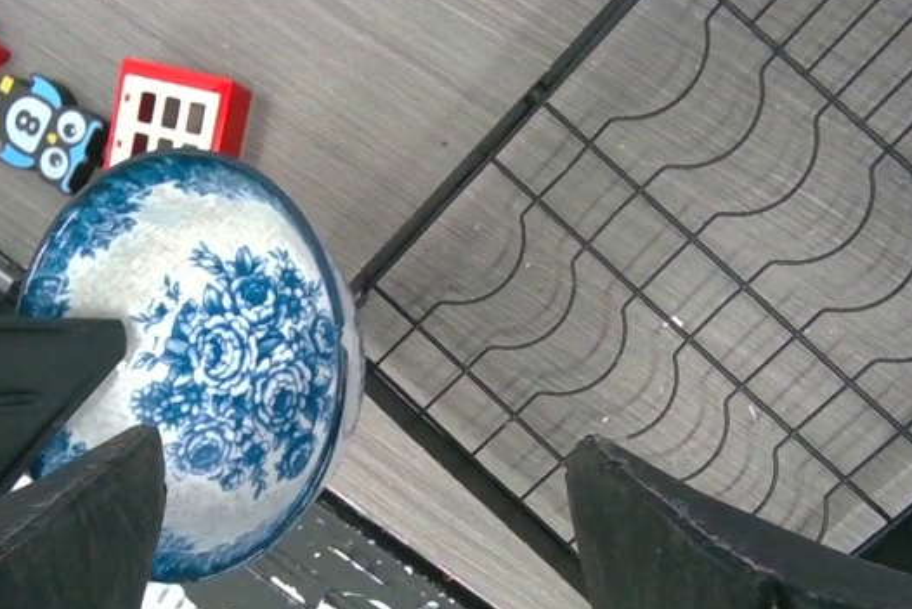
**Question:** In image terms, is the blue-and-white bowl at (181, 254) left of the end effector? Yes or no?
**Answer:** Yes

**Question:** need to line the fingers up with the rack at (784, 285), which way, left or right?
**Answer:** Right

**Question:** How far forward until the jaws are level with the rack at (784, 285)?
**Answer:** About 18.6 centimeters

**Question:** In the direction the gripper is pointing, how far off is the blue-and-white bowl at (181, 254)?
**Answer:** About 10.0 centimeters

